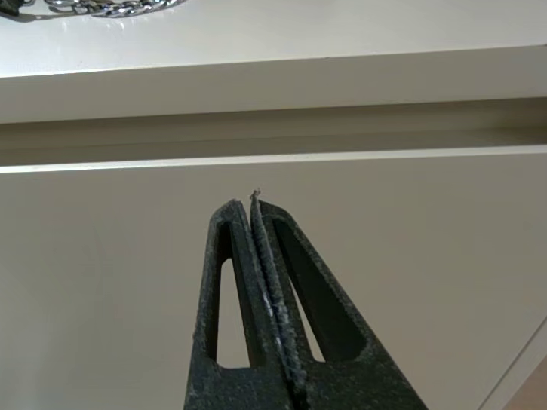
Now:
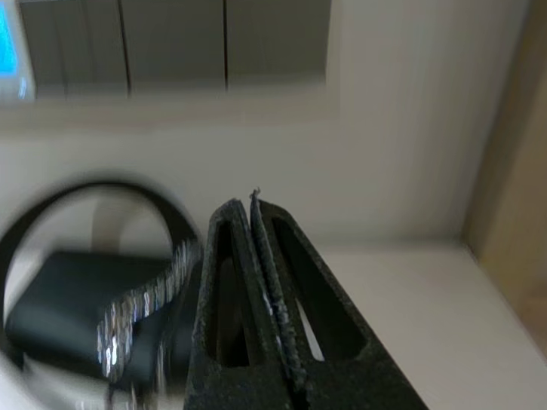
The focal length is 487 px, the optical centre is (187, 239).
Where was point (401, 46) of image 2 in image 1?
out of view
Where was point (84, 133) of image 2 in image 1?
out of view
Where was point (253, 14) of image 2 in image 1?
out of view
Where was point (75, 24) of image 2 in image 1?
out of view
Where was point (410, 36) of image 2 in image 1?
out of view
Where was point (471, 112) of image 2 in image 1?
out of view
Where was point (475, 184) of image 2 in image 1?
out of view
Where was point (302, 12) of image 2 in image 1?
out of view
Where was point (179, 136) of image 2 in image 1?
out of view
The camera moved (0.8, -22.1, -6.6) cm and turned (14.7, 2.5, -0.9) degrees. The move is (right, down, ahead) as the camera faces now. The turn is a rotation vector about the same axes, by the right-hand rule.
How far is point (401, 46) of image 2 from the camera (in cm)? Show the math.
Same point in image 1: out of view, so can't triangulate
Depth ≈ 41.6 cm
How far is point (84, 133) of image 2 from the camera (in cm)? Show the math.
Same point in image 1: out of view, so can't triangulate
Depth ≈ 47.9 cm
